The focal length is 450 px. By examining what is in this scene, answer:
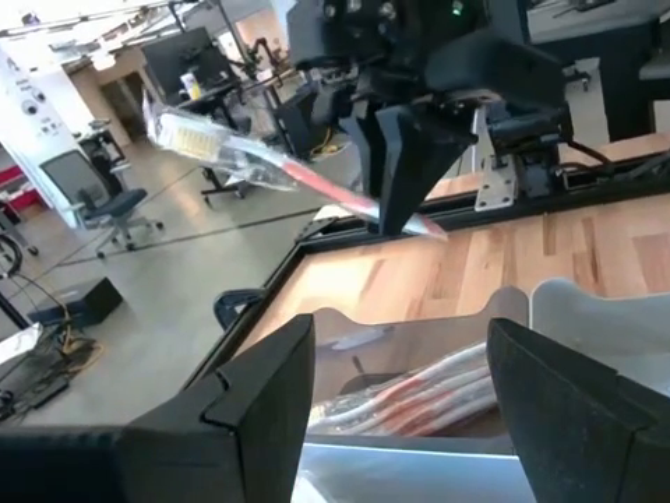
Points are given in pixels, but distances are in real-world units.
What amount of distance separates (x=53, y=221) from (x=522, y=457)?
244.54 inches

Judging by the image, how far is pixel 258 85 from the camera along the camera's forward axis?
4.418 meters

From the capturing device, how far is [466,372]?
0.331m

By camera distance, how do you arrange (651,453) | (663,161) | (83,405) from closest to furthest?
(651,453), (663,161), (83,405)

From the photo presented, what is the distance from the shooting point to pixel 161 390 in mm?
2161

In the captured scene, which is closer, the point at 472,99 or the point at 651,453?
the point at 651,453

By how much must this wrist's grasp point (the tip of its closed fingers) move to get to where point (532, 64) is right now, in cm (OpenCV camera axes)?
(7.5, -10.6, 9.5)

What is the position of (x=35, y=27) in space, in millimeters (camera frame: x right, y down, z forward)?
(-2964, -2224, 4643)

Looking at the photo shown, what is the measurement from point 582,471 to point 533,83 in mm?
187

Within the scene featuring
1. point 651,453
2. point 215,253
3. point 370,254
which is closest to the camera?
point 651,453

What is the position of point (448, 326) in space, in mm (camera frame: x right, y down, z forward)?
(115, 75, 449)

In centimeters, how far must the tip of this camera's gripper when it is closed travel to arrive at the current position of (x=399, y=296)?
42.6

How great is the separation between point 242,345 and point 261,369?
0.513 m

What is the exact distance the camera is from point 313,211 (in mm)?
3349

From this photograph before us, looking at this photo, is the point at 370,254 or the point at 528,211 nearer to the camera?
the point at 528,211

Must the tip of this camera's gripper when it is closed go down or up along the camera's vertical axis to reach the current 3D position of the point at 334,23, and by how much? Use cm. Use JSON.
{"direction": "up", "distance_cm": 13.6}

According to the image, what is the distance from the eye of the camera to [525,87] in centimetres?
20.4

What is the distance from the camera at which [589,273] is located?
433mm

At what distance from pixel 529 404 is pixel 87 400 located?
271.5cm

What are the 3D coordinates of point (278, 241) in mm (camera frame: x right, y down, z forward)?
(-382, -72, 3128)

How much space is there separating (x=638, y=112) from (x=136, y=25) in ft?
17.621

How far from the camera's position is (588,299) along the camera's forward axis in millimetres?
312

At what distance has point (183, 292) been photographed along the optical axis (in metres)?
3.031

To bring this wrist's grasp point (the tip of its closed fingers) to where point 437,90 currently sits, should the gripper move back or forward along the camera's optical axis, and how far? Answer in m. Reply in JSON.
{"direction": "forward", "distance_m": 0.112}

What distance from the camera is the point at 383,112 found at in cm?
25.4

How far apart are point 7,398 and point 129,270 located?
4.427 feet

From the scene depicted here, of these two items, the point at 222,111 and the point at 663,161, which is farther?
the point at 222,111
